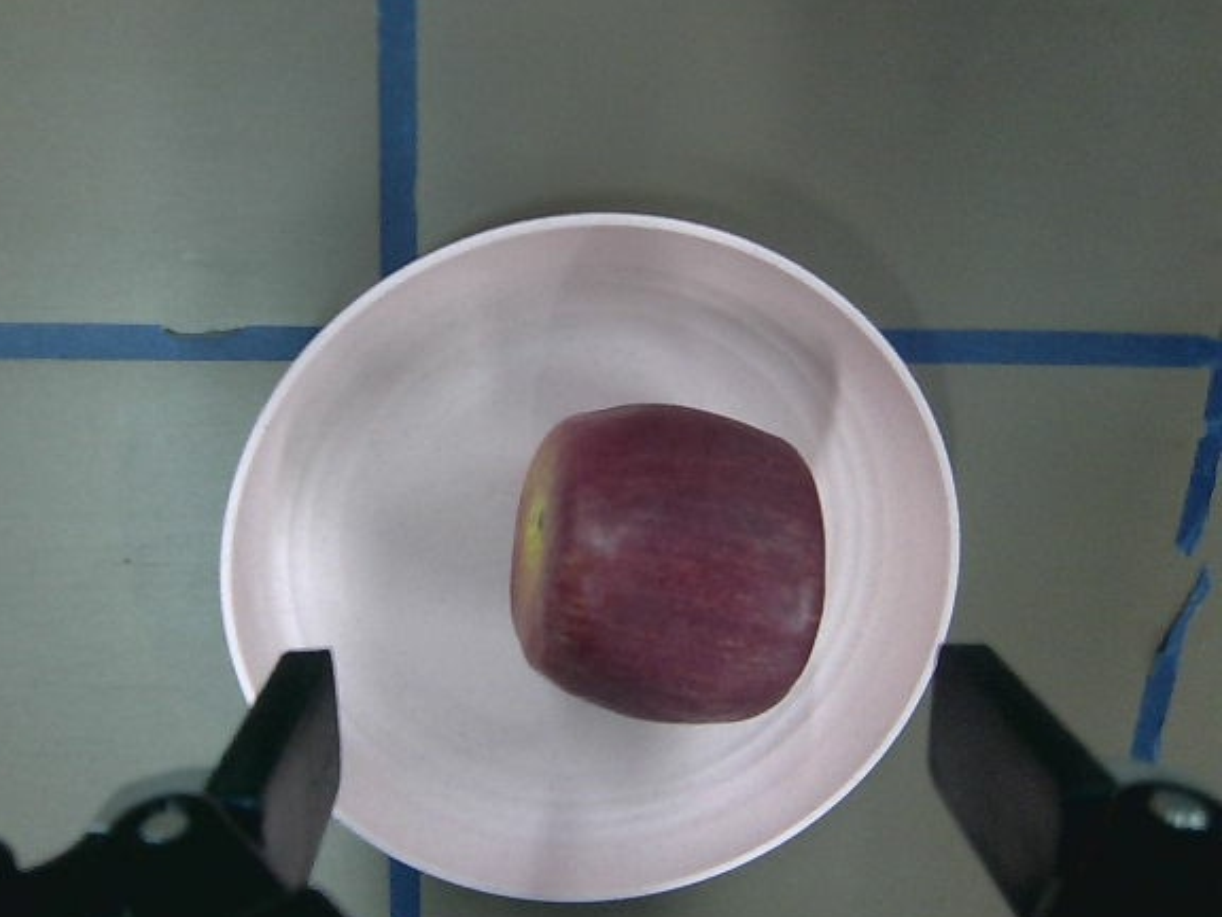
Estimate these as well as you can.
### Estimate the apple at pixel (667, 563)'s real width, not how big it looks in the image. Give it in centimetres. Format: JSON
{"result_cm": 7.5}

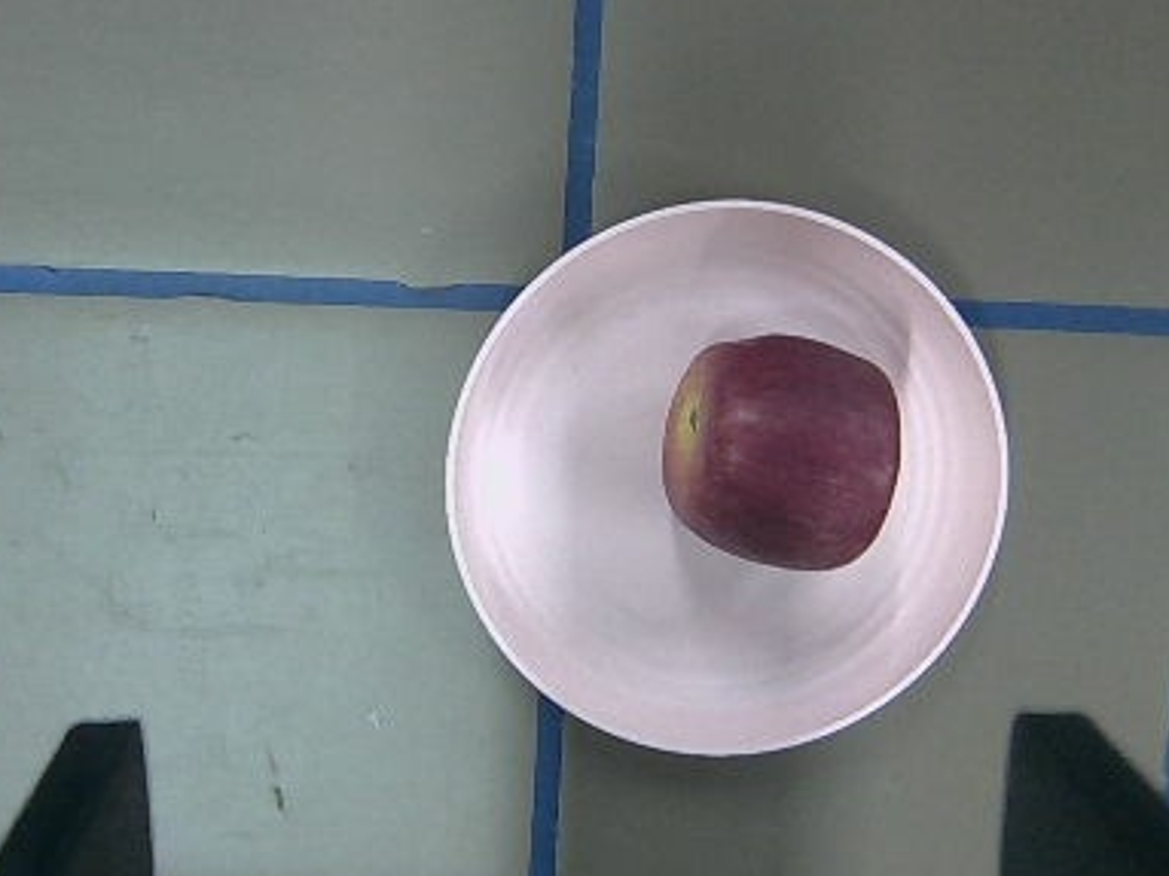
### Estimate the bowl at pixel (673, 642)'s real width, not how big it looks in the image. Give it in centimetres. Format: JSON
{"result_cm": 19.5}

